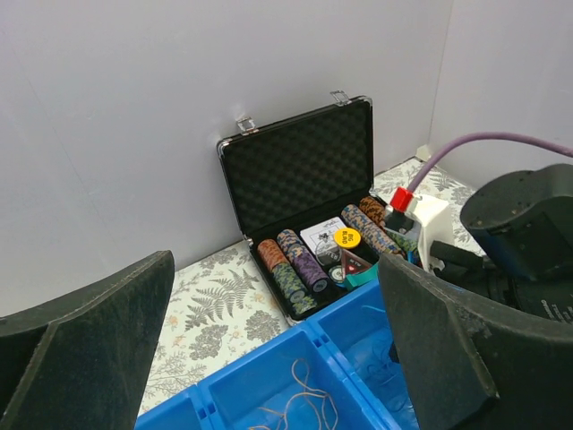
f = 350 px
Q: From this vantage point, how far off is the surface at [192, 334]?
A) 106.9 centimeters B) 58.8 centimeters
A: B
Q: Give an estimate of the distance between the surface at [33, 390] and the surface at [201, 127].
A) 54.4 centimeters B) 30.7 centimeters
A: A
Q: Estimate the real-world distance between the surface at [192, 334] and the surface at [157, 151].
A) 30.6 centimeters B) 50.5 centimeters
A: A
